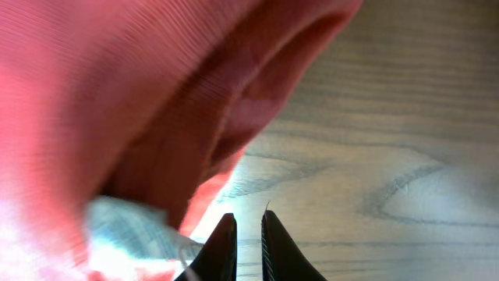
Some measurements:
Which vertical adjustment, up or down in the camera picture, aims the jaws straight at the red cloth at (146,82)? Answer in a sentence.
In the gripper's camera frame, the direction toward the red cloth at (146,82) is up.
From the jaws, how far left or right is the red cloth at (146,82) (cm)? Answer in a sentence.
The lateral move that lines the hand up with the red cloth at (146,82) is 4.5 cm to the left.
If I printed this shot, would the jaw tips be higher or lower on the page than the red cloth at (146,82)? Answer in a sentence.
The jaw tips are lower in the shot.
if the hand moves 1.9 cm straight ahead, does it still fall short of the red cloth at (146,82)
yep
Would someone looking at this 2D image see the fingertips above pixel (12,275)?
Yep.
